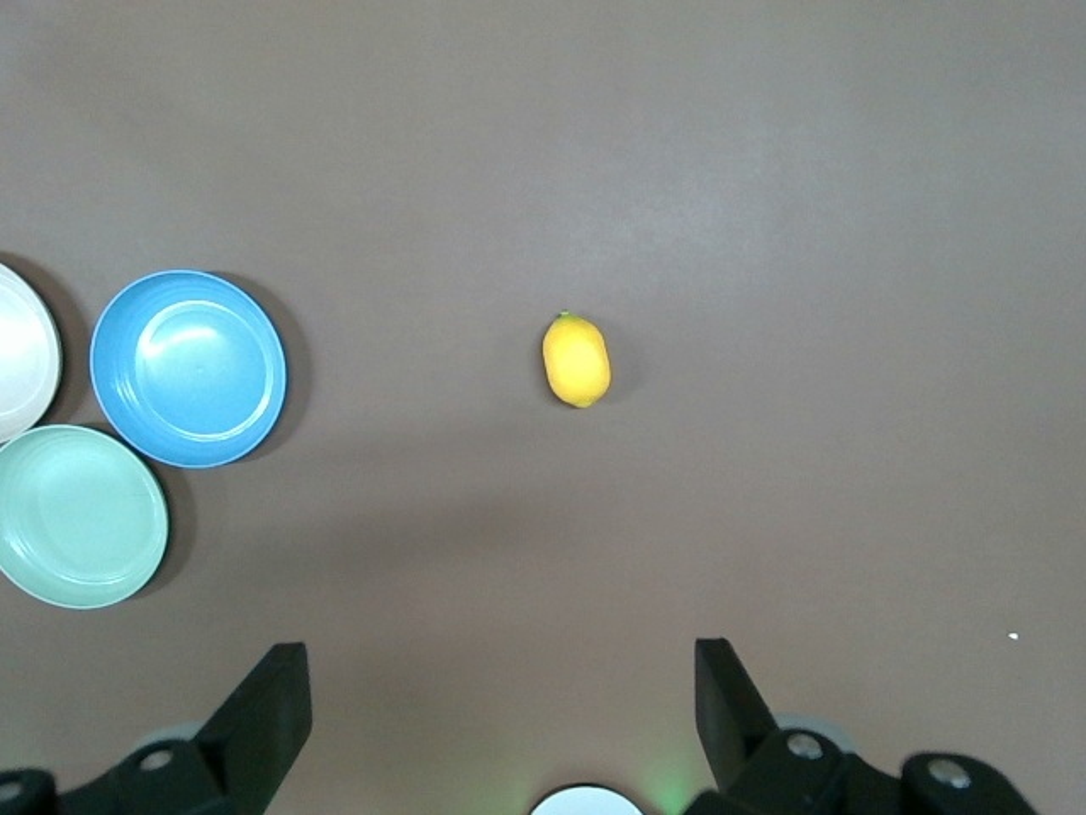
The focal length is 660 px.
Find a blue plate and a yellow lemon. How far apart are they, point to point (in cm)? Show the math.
Blue plate: at (189, 369), depth ≈ 66.0 cm
Yellow lemon: at (577, 362), depth ≈ 59.7 cm
Gap across the image ≈ 39.0 cm
Depth gap = 66.0 - 59.7 = 6.3 cm
Distance = √(gap across the image² + depth gap²) = √(39.0² + 6.3²) = 39.5 cm
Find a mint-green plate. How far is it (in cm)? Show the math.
Position in the image: (75, 515)
Edges: (84, 428), (84, 608)
Apparent size = 608 - 428 = 180 px
Actual size ≈ 19.3 cm
Distance from the camera = focal length · actual size / apparent size = 660 · 19.3 / 180 = 70.8 cm
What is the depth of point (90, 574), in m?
0.70
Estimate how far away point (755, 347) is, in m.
0.65
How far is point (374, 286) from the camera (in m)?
0.65
